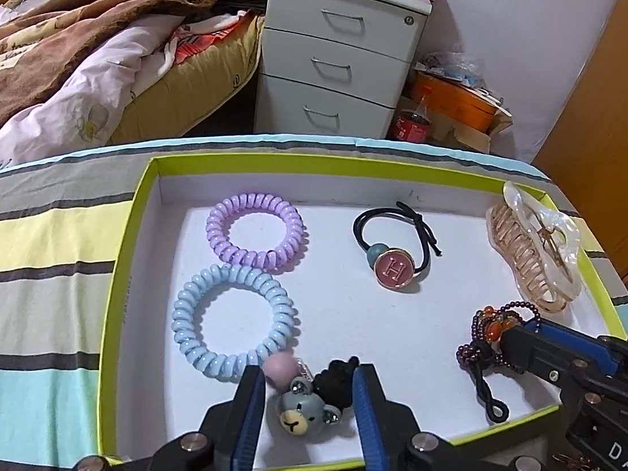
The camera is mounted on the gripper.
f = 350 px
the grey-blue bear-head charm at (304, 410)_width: 0.02 metres
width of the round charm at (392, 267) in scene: 0.02 metres
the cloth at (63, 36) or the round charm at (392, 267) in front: The round charm
